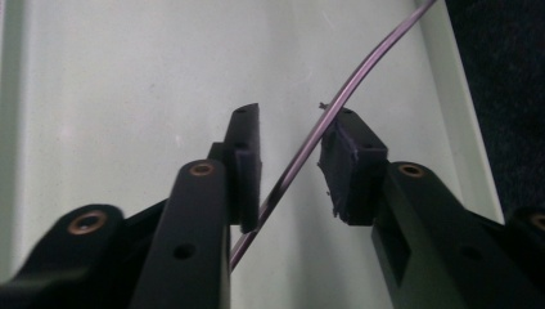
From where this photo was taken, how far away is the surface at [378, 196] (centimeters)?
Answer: I'd estimate 8.4 centimeters.
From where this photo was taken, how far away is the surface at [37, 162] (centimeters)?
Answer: I'd estimate 16.9 centimeters.
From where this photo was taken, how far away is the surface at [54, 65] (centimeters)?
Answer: I'd estimate 18.0 centimeters.
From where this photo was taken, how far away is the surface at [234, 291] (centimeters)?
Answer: I'd estimate 14.9 centimeters.
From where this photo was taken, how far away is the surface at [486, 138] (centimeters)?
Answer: I'd estimate 16.7 centimeters.
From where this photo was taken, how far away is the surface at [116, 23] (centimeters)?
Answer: I'd estimate 18.2 centimeters.
